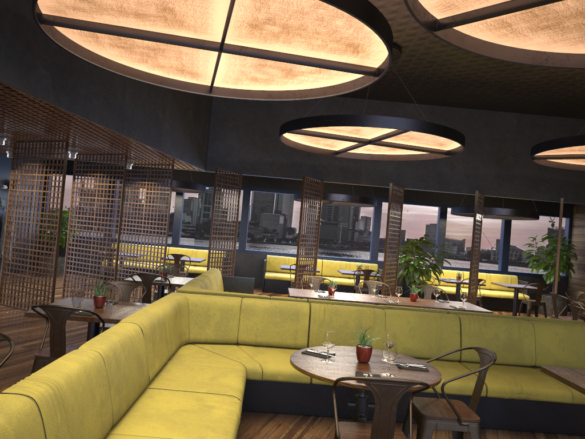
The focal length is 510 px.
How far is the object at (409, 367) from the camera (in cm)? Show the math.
Opposite edges: (396, 365), (427, 368)
Physical size ~ 21.3 cm
Size in the image = sqrt((427 - 396)**2 + (368 - 365)**2) = 31 px
Depth = focal length * physical size / size in the image = 510 * 21.3 / 31 = 350.4 cm
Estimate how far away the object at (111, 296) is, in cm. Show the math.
Opposite edges: (111, 283), (110, 306)
Physical size ~ 21.2 cm
Size in the image = sqrt((111 - 110)**2 + (306 - 283)**2) = 23 px
Depth = focal length * physical size / size in the image = 510 * 21.2 / 23 = 470.1 cm
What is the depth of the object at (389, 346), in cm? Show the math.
Opposite edges: (390, 330), (389, 363)
Physical size ~ 23.0 cm
Size in the image = sqrt((390 - 389)**2 + (363 - 330)**2) = 33 px
Depth = focal length * physical size / size in the image = 510 * 23.0 / 33 = 355.5 cm
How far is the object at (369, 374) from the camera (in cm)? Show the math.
Opposite edges: (355, 373), (381, 375)
Physical size ~ 15.9 cm
Size in the image = sqrt((381 - 355)**2 + (375 - 373)**2) = 26 px
Depth = focal length * physical size / size in the image = 510 * 15.9 / 26 = 311.9 cm
